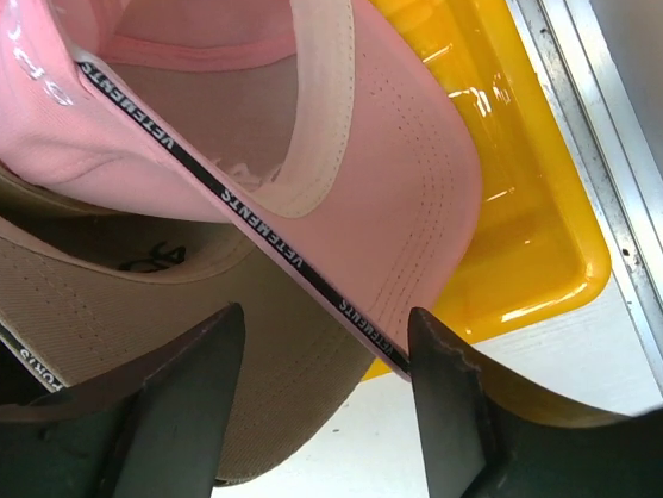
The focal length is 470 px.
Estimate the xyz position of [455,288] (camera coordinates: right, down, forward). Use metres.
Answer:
(0.064, 0.021, 0.239)

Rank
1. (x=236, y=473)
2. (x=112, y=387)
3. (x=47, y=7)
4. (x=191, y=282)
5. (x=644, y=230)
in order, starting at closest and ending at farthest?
(x=112, y=387) → (x=47, y=7) → (x=236, y=473) → (x=191, y=282) → (x=644, y=230)

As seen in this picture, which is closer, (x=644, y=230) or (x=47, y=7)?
(x=47, y=7)

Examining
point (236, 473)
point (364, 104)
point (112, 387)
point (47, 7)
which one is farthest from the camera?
point (364, 104)

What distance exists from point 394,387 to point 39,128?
231 mm

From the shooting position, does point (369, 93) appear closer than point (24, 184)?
No

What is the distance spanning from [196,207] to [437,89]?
0.439 ft

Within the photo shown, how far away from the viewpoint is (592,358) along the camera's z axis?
25.0cm

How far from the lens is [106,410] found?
68 mm

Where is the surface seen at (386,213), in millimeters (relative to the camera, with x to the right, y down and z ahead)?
(23, -15, 197)

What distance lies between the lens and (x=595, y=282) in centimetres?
18.3

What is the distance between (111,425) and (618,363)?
0.265m

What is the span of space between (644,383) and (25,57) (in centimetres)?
30.4

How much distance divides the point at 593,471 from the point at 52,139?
0.147m

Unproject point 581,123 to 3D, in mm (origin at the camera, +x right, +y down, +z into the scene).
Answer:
(129, -65, 238)

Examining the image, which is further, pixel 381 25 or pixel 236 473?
pixel 381 25

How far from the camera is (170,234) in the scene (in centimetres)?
20.5

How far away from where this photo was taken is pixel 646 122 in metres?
0.217

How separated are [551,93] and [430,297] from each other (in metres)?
0.131

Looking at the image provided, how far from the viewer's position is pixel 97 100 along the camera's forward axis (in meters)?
0.111

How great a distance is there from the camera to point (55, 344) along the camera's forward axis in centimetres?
12.2

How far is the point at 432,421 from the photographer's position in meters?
0.108

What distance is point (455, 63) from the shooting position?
229mm
